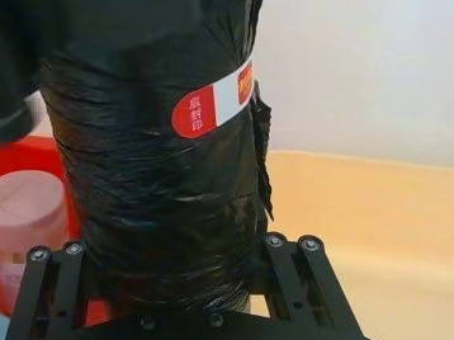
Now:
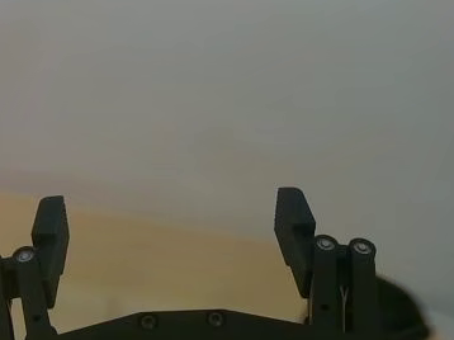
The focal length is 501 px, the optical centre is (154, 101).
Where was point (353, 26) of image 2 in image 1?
out of view
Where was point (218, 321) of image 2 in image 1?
on the gripper
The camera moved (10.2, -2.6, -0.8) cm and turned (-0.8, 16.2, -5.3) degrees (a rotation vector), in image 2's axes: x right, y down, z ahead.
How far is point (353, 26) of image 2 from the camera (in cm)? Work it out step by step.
Match in image 1: out of view, so can't triangulate
Estimated depth ≈ 33.6 cm
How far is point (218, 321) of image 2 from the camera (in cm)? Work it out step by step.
Match in image 1: it moves with the camera, so can't triangulate
Estimated depth ≈ 11.2 cm
